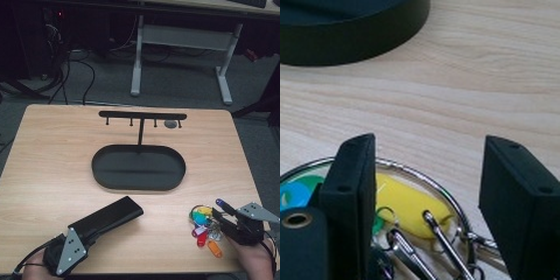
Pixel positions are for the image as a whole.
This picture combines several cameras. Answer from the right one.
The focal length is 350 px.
Would you say the point at x=387, y=36 or the point at x=322, y=159 is farther from the camera?
the point at x=387, y=36
Estimate the camera's range to the point at x=462, y=114. (Unit: cm)
approx. 19.9 cm
please estimate depth for the point at x=523, y=8
(Unit: cm)
approx. 27.6 cm
Find the depth of the point at x=541, y=54. (Unit: cm)
approx. 23.7 cm
the point at x=352, y=261 further from lens than the point at x=521, y=133
no
The point at x=322, y=159 from the point at x=521, y=133, distance in cm?
approx. 10.4 cm
